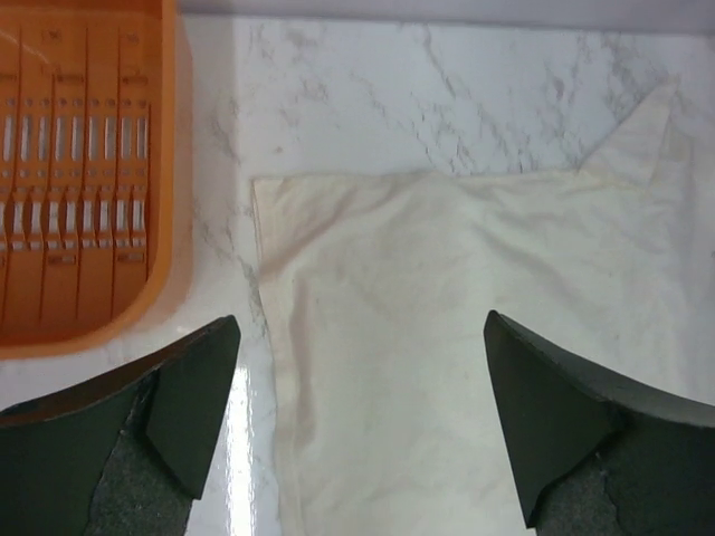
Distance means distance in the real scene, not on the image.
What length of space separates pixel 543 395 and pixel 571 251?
479 millimetres

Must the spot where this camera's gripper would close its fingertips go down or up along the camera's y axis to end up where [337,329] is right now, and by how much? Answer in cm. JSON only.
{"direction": "down", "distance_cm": 4.6}

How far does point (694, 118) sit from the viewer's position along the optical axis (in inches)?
23.24

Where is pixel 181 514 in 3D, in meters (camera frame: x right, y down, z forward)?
(-0.043, 0.058, 0.103)

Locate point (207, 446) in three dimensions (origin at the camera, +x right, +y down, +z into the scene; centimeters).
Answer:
(-4.3, 4.8, 11.9)

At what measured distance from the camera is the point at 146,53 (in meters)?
0.476

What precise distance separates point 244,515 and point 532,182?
491 mm

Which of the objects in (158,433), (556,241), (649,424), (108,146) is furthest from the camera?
(556,241)

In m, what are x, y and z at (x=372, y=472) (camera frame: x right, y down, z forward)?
(0.009, 0.212, 0.456)

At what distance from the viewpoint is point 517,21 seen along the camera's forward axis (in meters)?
0.565

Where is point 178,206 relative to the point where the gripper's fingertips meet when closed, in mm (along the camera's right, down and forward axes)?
(-142, -68, 188)

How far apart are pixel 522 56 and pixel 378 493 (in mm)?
558

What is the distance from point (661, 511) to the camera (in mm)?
64

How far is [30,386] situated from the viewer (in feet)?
1.387

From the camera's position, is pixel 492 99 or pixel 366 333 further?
pixel 492 99

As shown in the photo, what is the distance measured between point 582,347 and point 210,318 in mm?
423

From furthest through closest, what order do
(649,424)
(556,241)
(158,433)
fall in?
(556,241), (158,433), (649,424)

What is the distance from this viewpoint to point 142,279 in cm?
44.5

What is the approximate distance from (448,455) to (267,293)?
26.2 centimetres

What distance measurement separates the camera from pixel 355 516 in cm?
44.6

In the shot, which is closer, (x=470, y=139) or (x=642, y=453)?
(x=642, y=453)

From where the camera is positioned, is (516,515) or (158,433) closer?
(158,433)

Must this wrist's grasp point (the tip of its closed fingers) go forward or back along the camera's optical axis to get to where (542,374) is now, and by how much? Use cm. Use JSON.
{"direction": "back", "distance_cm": 4.8}

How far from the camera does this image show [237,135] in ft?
1.623

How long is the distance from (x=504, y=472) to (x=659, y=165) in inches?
17.31

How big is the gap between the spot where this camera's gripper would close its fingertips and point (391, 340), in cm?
33.9

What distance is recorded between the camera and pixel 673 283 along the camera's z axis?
1.770 feet
